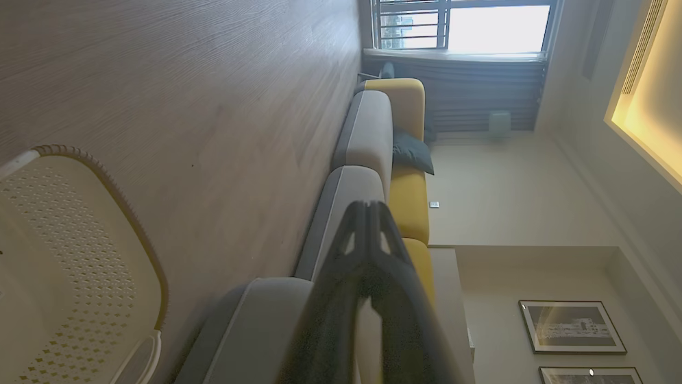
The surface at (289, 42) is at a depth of 1.441 meters.
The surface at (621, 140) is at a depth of 2.688 meters.
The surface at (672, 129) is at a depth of 2.409 meters.
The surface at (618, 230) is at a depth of 2.581 meters.
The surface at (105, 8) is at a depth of 0.577 meters.
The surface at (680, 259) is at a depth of 2.136 meters.
